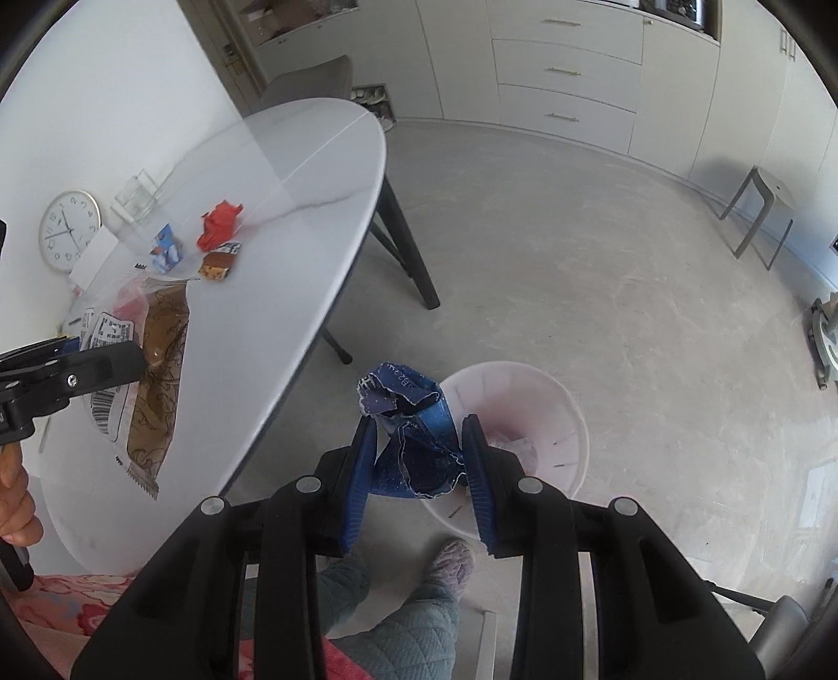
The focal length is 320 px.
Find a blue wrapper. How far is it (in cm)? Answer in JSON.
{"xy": [414, 433], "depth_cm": 11.0}
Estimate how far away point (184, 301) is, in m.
0.107
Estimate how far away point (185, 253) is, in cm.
41.3
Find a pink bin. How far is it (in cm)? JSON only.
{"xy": [550, 412], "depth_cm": 47.7}
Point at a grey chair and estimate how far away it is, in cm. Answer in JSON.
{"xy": [314, 81], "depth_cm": 63.1}
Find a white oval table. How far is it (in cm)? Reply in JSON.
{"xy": [314, 173], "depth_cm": 41.2}
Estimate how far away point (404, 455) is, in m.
0.110
